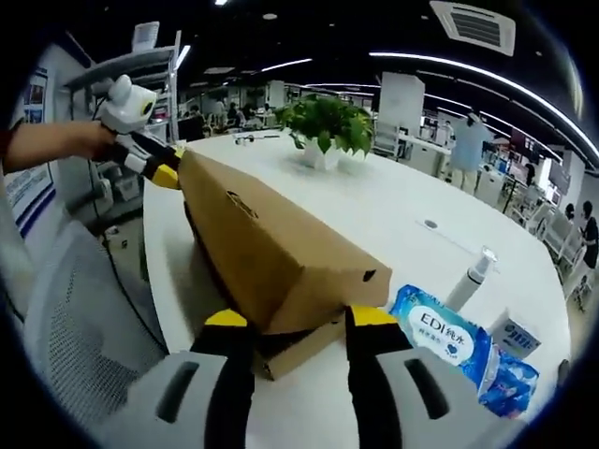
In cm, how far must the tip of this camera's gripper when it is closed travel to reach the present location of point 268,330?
5.6

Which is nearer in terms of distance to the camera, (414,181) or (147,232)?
(147,232)

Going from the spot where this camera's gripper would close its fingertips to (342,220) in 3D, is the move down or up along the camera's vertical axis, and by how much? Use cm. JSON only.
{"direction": "up", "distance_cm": 5.7}

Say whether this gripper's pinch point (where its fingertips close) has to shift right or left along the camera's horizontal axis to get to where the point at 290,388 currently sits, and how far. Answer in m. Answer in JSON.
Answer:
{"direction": "left", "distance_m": 0.022}

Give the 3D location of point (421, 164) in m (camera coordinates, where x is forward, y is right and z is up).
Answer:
(2.581, 1.897, 0.890)

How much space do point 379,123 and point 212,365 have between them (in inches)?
143.79

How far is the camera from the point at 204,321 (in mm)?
211

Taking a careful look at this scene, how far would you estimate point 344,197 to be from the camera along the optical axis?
1.768 feet

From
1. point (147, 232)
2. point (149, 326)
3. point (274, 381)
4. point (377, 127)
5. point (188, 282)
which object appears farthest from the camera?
point (377, 127)

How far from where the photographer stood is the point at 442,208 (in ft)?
1.762

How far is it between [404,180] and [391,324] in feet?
2.581

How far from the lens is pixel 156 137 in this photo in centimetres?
24.5

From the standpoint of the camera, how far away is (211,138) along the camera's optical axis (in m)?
1.369

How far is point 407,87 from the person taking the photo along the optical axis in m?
3.961

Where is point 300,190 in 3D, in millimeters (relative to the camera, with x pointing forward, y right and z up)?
(560, 1, 88)

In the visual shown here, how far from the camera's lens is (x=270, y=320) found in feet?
0.255

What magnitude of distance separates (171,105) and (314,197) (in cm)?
200.7

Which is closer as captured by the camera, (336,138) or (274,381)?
(274,381)

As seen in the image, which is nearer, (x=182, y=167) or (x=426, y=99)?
(x=182, y=167)

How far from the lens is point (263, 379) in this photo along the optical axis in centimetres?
15.8

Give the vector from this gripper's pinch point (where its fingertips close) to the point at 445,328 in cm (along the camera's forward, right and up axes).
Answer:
(3.7, 16.7, -7.7)

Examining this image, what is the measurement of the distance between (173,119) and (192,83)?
5003mm

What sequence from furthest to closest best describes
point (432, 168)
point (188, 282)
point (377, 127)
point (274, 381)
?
point (377, 127)
point (432, 168)
point (188, 282)
point (274, 381)

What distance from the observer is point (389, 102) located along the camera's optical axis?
4.488m

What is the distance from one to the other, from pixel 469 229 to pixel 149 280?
79.6 cm

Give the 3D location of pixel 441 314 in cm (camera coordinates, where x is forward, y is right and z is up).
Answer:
(18.7, 18.3, -12.2)

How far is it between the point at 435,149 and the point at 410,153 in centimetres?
57.1
